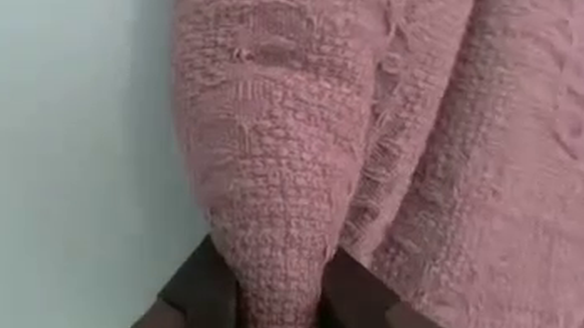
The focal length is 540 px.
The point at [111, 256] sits 143 millimeters from the camera.
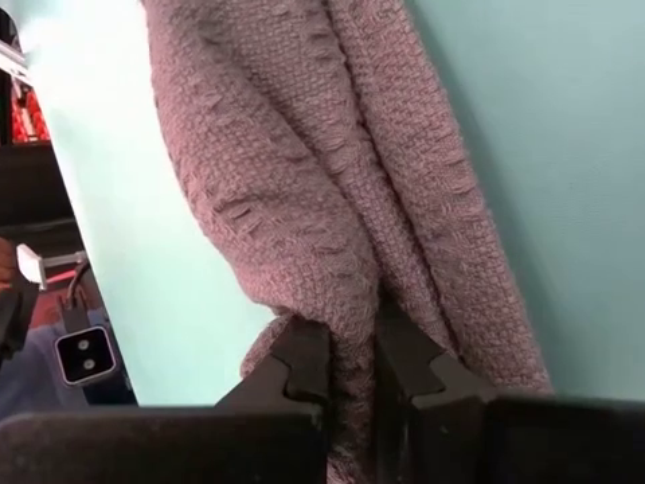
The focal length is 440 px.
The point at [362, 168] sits 109 millimeters from the camera.
